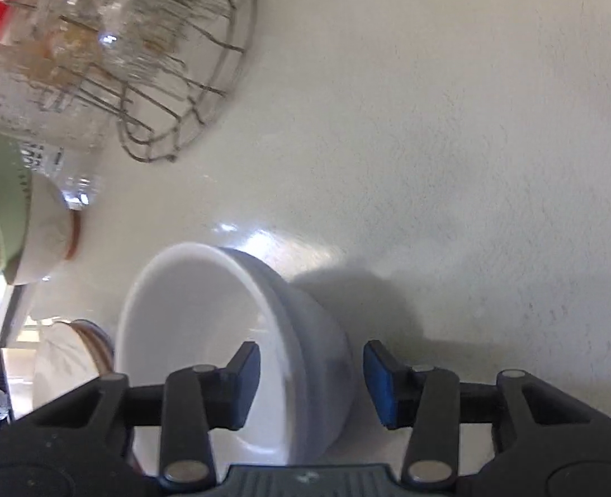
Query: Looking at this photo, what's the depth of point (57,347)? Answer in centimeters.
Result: Around 28.7 cm.
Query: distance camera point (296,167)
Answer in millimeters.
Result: Close to 216 mm.
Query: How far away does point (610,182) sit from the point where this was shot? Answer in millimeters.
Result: Estimated at 126 mm.
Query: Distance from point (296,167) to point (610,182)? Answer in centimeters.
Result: The distance is about 15.3 cm.
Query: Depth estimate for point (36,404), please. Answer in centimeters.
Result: That's 29.6 cm.
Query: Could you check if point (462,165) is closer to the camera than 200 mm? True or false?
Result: true
